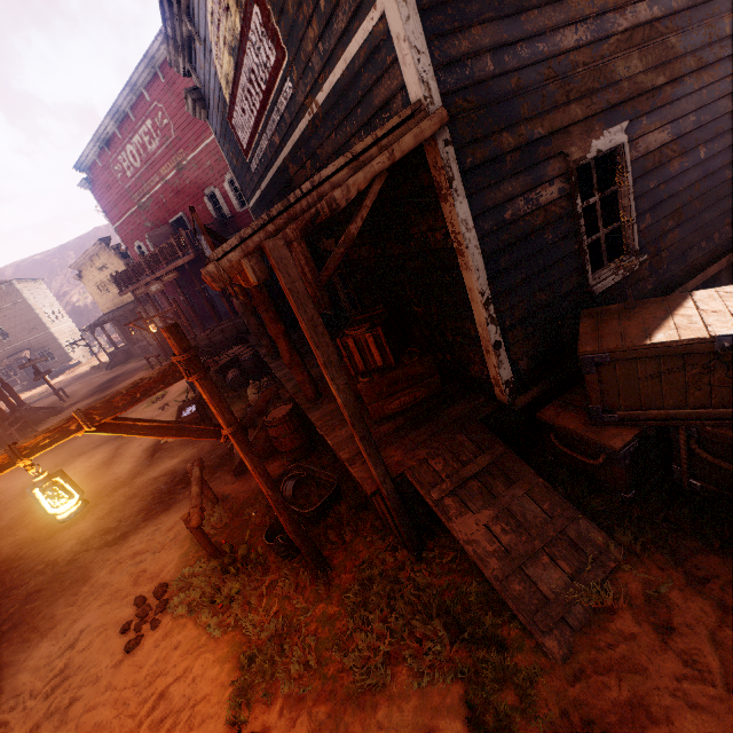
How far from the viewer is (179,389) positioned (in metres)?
15.4

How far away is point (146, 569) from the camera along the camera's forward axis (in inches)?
231

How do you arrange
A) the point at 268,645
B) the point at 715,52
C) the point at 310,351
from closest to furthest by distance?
the point at 268,645 → the point at 715,52 → the point at 310,351

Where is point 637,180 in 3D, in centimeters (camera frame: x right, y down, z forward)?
(332, -228, 450)

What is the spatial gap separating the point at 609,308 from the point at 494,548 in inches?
109

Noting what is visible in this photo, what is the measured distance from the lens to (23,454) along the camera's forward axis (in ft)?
9.25

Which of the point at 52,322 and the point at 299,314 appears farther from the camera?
the point at 52,322

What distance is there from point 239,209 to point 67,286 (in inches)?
2968

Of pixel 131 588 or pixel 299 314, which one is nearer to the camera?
pixel 299 314

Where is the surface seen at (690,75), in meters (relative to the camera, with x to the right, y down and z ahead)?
(3.95, -3.56, 4.48)

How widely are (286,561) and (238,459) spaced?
3.14 metres

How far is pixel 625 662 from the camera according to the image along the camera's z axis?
2564 millimetres

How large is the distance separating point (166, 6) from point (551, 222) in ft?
30.3

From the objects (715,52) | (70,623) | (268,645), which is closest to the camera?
(268,645)

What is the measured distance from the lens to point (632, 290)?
490 centimetres

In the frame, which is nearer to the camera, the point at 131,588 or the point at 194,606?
the point at 194,606

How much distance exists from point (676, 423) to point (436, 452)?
2.24 metres

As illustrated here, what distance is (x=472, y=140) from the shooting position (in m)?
3.48

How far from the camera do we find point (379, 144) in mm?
3129

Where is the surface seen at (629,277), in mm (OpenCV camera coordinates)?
(3454, -1166, 4816)

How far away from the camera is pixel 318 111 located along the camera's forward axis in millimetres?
4906

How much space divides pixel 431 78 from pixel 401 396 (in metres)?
3.45

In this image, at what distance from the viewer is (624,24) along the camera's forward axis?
391 centimetres
